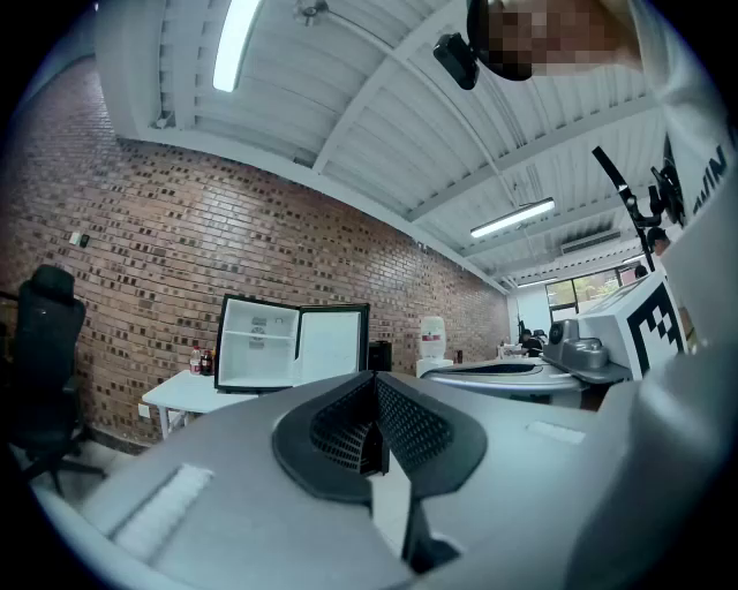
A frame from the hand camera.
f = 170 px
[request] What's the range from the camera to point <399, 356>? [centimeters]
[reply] Somewhere near 178.7 centimeters.
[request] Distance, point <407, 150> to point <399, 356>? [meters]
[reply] I'd say 2.195 meters.
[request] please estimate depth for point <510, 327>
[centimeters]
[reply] 447.0 centimeters, roughly.
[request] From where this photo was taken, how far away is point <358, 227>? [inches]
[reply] Looks like 70.0 inches.
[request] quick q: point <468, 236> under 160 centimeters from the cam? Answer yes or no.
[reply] no
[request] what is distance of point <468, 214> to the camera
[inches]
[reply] It's roughly 93.1 inches from the lens.
